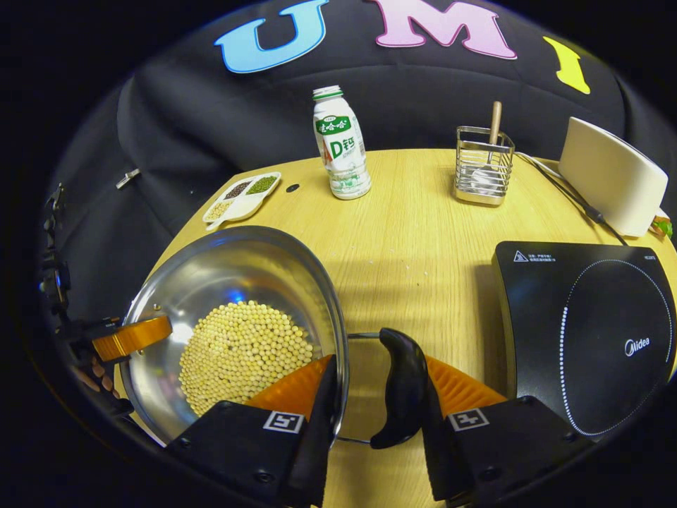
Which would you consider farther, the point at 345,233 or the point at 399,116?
the point at 399,116

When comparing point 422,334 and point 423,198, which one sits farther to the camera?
point 423,198

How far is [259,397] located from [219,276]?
0.201m

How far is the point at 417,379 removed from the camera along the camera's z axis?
9.4 cm

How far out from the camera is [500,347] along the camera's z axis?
0.485ft

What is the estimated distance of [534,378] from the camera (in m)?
0.084

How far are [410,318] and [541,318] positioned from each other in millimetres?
122

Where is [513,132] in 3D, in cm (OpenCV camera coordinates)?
(49.5, -42.8, 42.2)

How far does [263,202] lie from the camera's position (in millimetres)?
443

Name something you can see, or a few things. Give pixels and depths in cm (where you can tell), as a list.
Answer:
- wooden worktop (414, 233): 28.4 cm
- black glass induction cooktop (590, 339)

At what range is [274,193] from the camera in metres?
0.457

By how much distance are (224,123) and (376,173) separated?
0.537 meters

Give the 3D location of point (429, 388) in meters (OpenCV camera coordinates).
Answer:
(0.042, 0.075, 0.085)

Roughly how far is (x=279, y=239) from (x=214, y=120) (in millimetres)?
658

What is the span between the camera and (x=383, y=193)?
0.364 meters

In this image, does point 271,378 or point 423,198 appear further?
point 423,198

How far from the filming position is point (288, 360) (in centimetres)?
19.6

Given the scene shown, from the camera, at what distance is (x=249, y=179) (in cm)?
50.6
